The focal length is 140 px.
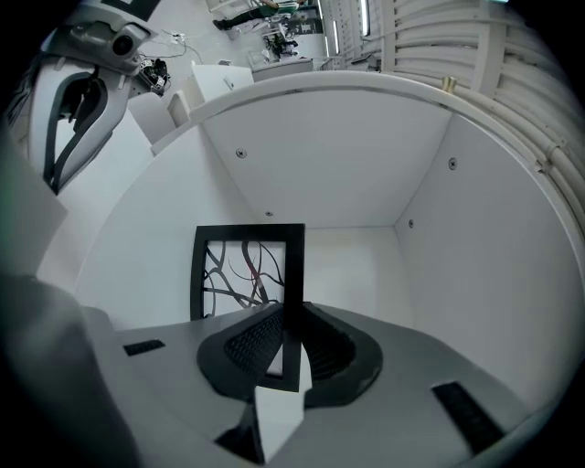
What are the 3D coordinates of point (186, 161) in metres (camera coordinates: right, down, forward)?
(-0.108, -0.073, 0.112)

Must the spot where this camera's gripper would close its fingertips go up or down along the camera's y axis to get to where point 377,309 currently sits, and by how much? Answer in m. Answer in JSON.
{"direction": "down", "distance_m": 0.074}

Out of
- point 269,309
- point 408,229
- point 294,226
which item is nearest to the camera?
point 269,309

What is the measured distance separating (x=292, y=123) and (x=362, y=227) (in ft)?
0.77

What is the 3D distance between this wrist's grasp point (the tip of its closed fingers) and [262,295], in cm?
2.3

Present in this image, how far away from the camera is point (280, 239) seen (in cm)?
11.7

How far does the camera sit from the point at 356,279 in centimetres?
22.6

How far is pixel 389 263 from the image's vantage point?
226mm

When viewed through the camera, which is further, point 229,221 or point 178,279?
point 229,221

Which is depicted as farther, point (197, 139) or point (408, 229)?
point (408, 229)

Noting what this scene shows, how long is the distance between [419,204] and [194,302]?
1.118 ft

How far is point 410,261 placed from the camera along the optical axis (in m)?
0.21

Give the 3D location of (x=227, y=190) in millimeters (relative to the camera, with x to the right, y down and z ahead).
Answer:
(-94, -60, 183)

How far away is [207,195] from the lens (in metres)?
0.15

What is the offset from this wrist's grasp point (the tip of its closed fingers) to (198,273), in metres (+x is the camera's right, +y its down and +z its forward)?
(-0.088, -0.011, 0.015)

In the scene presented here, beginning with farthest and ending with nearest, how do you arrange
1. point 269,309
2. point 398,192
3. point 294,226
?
point 398,192, point 294,226, point 269,309

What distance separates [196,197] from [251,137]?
96 mm

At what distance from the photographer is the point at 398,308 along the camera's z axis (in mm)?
182

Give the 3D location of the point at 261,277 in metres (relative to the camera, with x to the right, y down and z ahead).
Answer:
(-0.028, 0.040, 0.120)

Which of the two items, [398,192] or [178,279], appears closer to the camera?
[178,279]

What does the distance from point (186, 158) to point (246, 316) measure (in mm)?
155

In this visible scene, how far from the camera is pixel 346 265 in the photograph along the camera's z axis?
0.24 metres

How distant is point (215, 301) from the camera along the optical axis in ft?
0.40

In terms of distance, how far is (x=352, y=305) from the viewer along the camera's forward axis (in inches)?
8.04

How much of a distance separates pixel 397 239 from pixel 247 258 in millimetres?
284

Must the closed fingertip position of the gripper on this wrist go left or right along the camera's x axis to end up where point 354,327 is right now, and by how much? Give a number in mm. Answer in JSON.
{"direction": "right", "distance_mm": 39}

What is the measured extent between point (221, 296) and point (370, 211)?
263 mm
